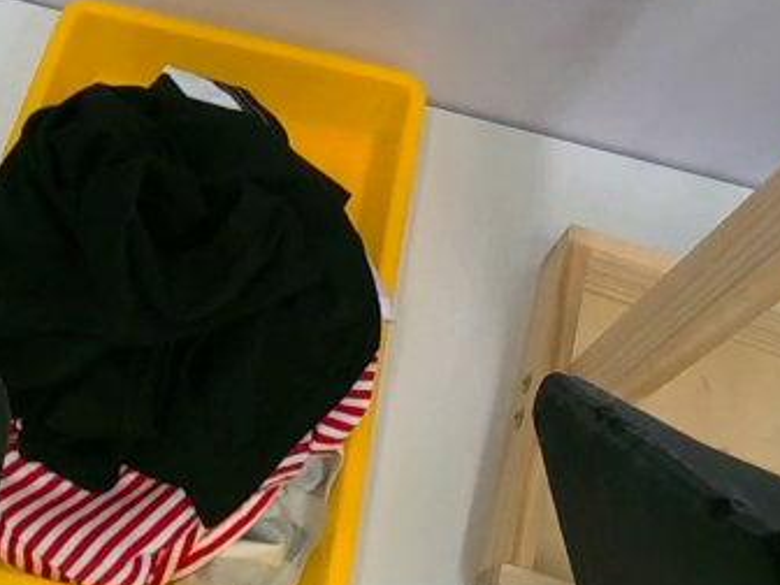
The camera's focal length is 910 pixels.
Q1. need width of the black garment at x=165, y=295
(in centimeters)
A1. Approx. 19.3 cm.

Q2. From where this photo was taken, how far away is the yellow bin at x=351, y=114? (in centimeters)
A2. Approx. 63.2 cm.

